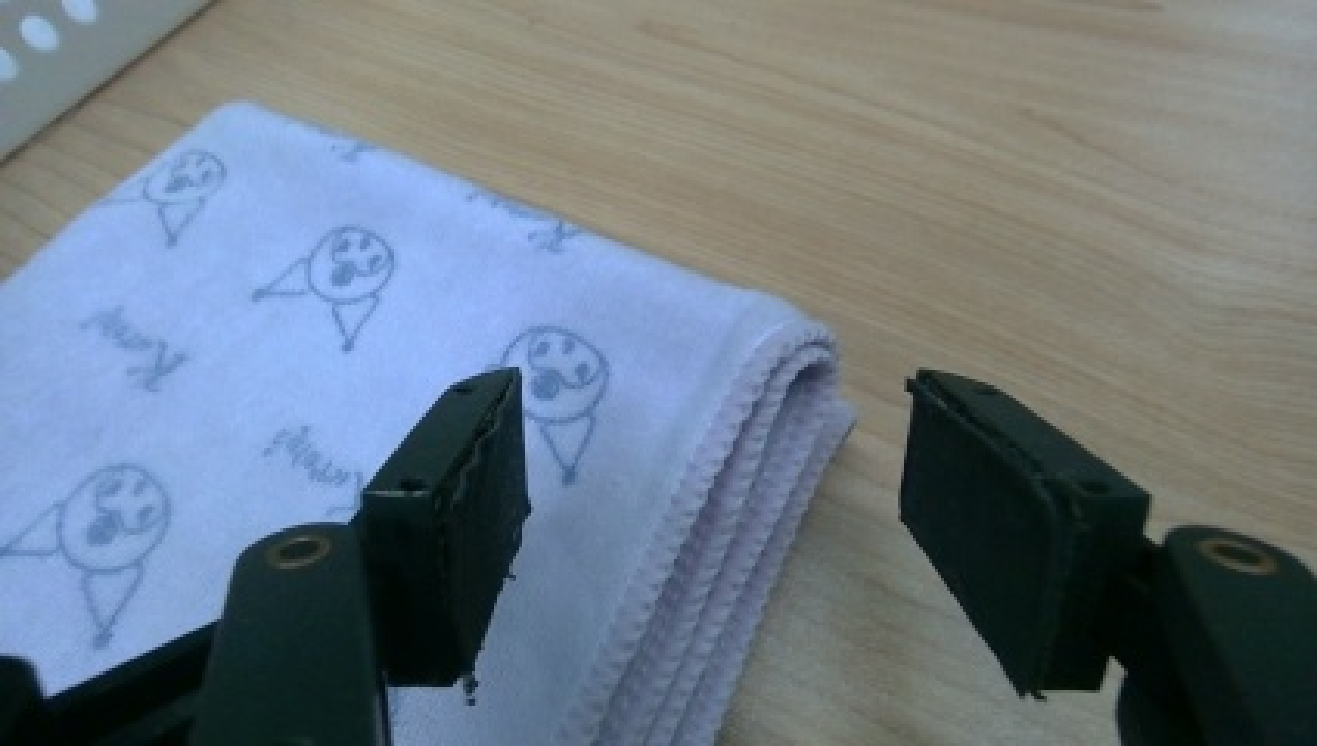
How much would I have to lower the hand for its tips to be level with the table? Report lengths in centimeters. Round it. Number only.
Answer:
3
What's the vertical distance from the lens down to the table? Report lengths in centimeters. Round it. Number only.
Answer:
13
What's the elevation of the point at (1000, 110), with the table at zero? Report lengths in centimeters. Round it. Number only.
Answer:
0
